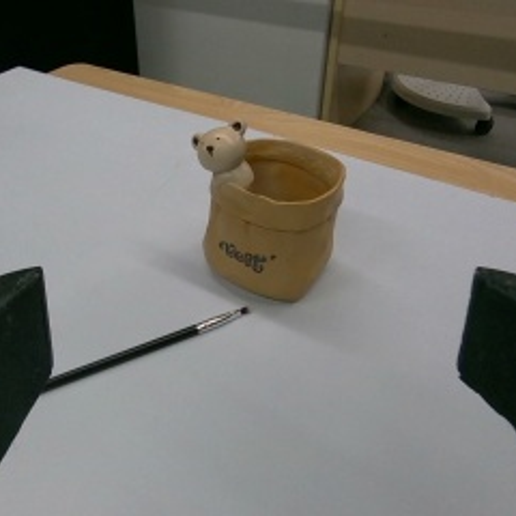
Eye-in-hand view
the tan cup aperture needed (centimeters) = 7.1
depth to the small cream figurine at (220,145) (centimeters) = 25.1
